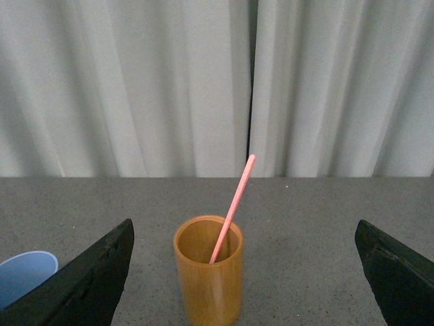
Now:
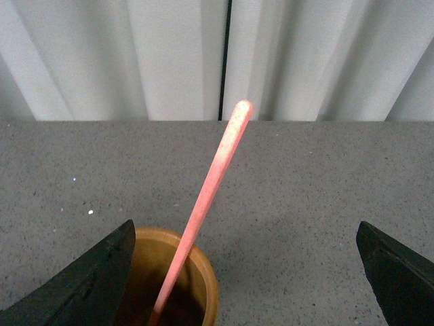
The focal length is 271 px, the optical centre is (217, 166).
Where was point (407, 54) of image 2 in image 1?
[374, 130]
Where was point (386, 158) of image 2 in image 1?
[368, 202]
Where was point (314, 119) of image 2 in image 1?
[315, 176]
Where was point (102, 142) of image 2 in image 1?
[167, 190]
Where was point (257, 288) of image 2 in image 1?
[269, 276]
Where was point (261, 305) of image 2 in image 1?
[272, 284]
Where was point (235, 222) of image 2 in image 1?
[256, 239]
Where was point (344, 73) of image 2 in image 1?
[335, 143]
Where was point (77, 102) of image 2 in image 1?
[151, 164]
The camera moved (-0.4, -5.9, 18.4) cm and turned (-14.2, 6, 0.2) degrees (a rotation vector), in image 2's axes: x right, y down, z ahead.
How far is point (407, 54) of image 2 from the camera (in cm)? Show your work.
Match in image 1: (374, 130)
Lens distortion: small
Corrected for the turn = (374, 130) rotated by (14.2, -6, -0.2) degrees = (346, 61)
Shift in x = 346 − 407 = -61 px
Pixels from centre = 346 − 217 = 129 px
Depth = (focal length × move right − pixels from centre × move ahead) / shift = (271 × (-0.4) − 129 × 18.4) / (-61) = (-108.4 − 2373.6) / (-61) = -2482 / (-61) = 40.7 cm
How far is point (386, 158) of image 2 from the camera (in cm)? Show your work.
Match in image 1: (368, 202)
Lens distortion: small
Corrected for the turn = (368, 202) rotated by (14.2, -6, -0.2) degrees = (332, 134)
Shift in x = 332 − 386 = -54 px
Pixels from centre = 332 − 217 = 115 px
Depth = (focal length × move right − pixels from centre × move ahead) / shift = (271 × (-0.4) − 115 × 18.4) / (-54) = (-108.4 − 2116) / (-54) = -2224.4 / (-54) = 41.2 cm
